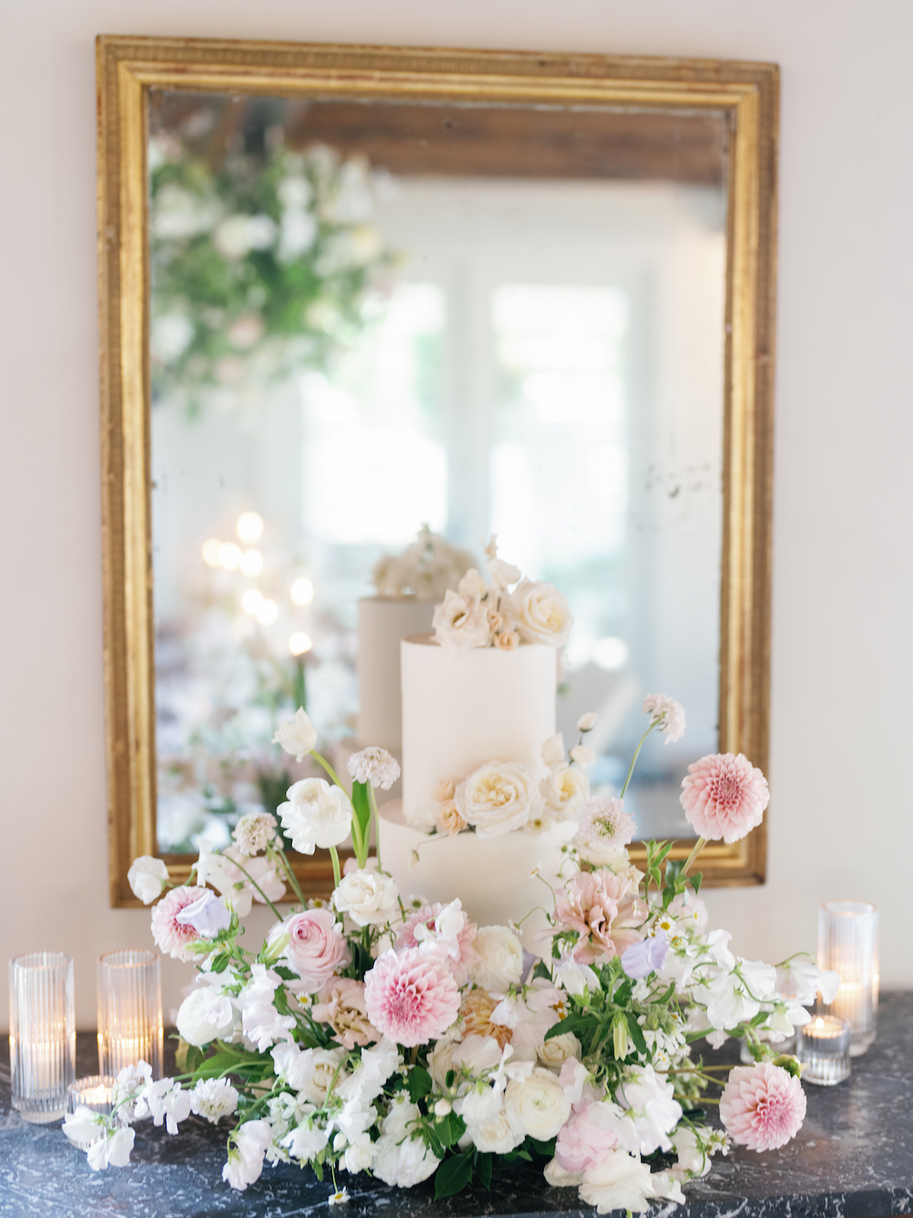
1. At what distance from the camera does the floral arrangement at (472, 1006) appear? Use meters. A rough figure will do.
The floral arrangement at (472, 1006) appears at a camera distance of 1.4 m.
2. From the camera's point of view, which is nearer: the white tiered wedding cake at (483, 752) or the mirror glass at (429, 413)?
Between the white tiered wedding cake at (483, 752) and the mirror glass at (429, 413), the one that comes first in depth is the white tiered wedding cake.
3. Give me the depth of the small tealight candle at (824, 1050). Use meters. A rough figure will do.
The small tealight candle at (824, 1050) lies at roughly 1.6 m from the camera.
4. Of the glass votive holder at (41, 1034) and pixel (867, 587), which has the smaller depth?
Comparing the glass votive holder at (41, 1034) and pixel (867, 587), the smaller distance from the camera belongs to the glass votive holder at (41, 1034).
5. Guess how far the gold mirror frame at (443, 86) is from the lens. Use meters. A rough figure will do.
In camera coordinates, the gold mirror frame at (443, 86) has a depth of 1.7 m.
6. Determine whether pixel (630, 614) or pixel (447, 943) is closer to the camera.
Depth-wise, of pixel (630, 614) and pixel (447, 943), the nearer is pixel (447, 943).
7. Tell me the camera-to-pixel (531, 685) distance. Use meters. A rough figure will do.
Measured from the camera, pixel (531, 685) is 1.5 m away.
